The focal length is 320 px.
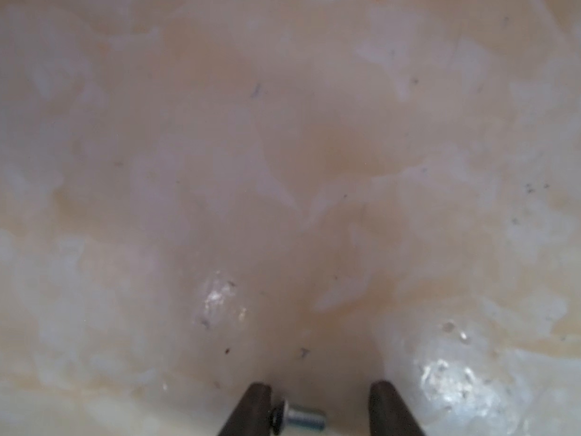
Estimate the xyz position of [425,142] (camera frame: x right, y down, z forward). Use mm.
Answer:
(36, -19, 82)

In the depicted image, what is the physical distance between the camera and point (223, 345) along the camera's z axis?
0.328ft

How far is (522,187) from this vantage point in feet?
0.26

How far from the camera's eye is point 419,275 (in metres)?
0.09

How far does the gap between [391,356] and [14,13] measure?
0.14 meters

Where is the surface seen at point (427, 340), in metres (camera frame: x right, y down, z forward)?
(0.041, 0.034, 0.090)

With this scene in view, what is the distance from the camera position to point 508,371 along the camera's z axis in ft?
0.29

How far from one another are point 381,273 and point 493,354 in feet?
0.13

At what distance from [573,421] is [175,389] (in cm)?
12.2

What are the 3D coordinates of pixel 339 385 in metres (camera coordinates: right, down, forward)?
(0.015, 0.048, 0.096)

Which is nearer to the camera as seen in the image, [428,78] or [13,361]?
[428,78]

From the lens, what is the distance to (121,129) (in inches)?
3.72

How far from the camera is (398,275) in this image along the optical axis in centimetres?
8.8

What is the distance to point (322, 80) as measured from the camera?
0.08m

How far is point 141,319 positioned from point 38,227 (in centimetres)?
4.0

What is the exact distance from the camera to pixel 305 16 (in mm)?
82

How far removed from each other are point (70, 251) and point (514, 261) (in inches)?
5.12

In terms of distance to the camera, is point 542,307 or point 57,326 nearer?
point 542,307

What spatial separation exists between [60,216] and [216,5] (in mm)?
73

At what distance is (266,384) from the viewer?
0.10 metres
